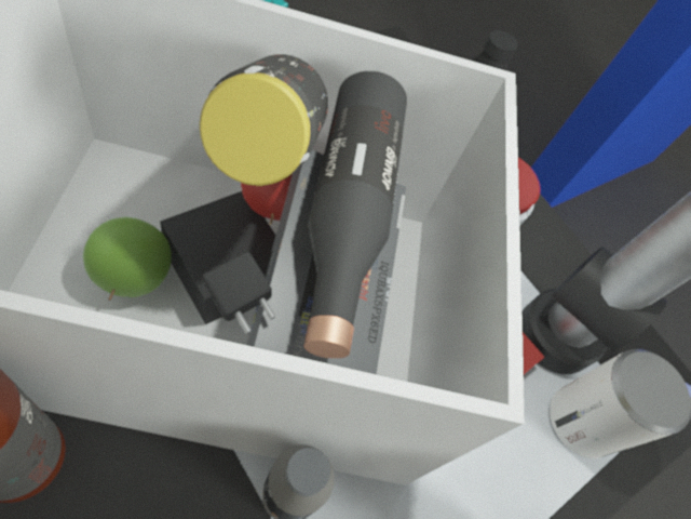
Q: The can at (621, 404) is how far from the camera? (in centimetres)
A: 44.9 centimeters.
Q: If I drew a straight line from the bottle at (353, 203) to the can at (621, 404), how long would it be? (in centimetres)
A: 28.5 centimeters.
Q: What's the camera depth reading for the jar at (263, 119)? (in centimetres)
A: 34.8 centimeters.
